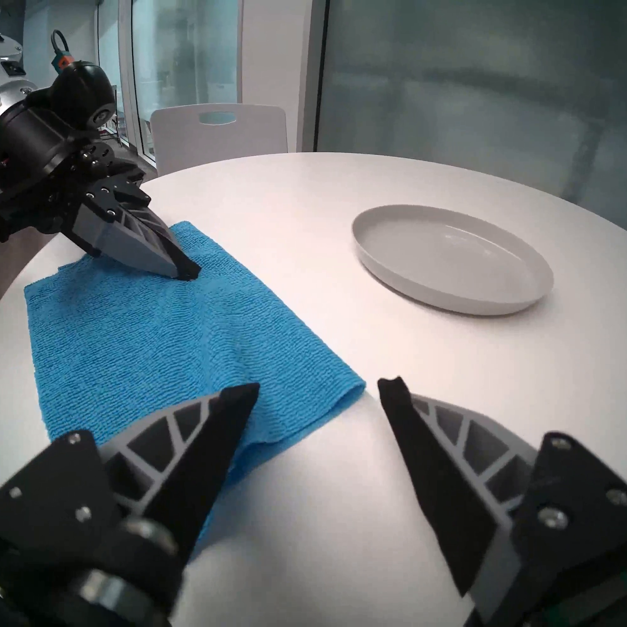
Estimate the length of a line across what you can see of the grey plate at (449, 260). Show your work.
Actual span ≈ 17.6 cm
Opposite edges: (353, 234), (551, 287)
Span in pixels = √((551 - 353)² + (287 - 234)²) = 205 px
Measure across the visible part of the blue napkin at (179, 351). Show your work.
Actual span ≈ 14.8 cm
Opposite edges: (49, 437), (271, 292)
Span in pixels = √((271 - 49)² + (437 - 292)²) = 265 px
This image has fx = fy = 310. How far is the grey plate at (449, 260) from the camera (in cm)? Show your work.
Depth = focal length · actual span / span in pixels = 310 · 17.6 / 205 = 26.6 cm
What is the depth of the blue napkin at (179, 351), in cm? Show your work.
Depth = focal length · actual span / span in pixels = 310 · 14.8 / 265 = 17.3 cm
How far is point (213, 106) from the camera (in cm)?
89.2
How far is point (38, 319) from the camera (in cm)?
17.7
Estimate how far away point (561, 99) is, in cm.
58.1
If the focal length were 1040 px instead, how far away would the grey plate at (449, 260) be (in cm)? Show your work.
Depth = focal length · actual span / span in pixels = 1040 · 17.6 / 205 = 89.3 cm
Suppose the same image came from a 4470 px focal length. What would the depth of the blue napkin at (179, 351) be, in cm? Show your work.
Depth = focal length · actual span / span in pixels = 4470 · 14.8 / 265 = 249.6 cm
